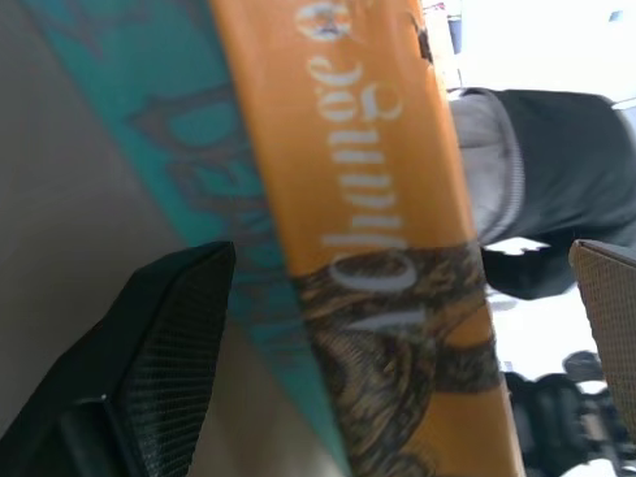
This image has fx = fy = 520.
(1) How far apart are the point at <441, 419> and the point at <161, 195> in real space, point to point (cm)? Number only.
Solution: 7.4
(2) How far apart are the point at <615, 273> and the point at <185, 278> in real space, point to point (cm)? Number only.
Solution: 6.9
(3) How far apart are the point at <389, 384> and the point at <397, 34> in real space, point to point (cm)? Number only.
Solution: 5.2
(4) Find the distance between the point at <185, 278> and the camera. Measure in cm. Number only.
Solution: 7.7
